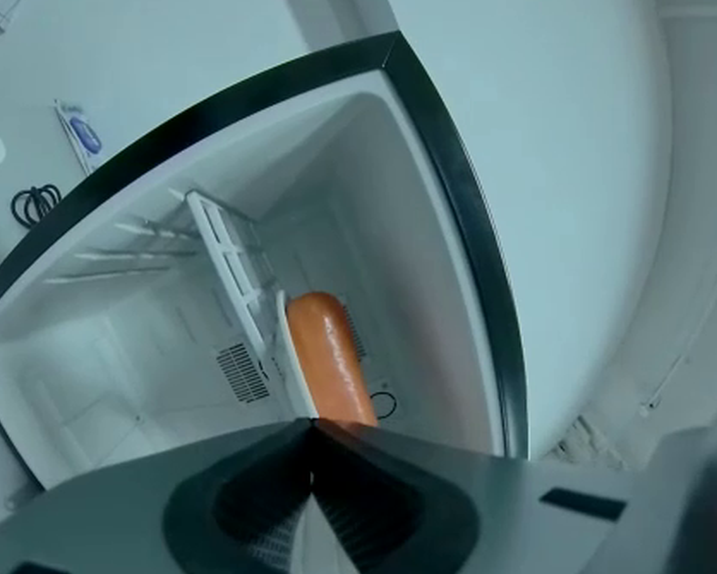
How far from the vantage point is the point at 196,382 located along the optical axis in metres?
0.32

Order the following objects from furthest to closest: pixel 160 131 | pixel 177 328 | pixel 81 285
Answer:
pixel 177 328 > pixel 81 285 > pixel 160 131

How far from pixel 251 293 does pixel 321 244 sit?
18.7 centimetres

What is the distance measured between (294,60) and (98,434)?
43.0cm

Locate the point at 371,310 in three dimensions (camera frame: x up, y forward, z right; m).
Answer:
(-0.033, 0.361, 0.018)

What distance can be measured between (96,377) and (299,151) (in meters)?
0.38

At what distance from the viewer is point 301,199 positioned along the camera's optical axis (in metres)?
0.27

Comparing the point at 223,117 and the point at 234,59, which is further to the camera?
the point at 234,59

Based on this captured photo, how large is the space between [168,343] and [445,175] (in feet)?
1.27

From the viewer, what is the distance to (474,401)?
17.1 cm

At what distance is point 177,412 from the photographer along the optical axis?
0.32 metres

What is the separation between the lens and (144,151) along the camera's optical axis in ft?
0.31

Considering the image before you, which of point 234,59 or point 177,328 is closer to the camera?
point 177,328

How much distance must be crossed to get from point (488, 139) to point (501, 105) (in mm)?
107

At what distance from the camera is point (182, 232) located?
0.18m

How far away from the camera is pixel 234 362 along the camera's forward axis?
32.9 cm

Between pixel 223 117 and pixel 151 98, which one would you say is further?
pixel 151 98

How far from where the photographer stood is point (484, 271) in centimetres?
13.7

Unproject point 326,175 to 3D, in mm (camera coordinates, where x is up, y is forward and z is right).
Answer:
(102, 224, -26)

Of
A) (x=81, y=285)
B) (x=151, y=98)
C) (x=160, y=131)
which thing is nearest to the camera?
(x=160, y=131)

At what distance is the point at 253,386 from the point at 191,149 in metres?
0.33

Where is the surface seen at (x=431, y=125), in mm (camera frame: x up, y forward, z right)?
(80, 119, 39)

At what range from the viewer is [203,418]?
0.33 m
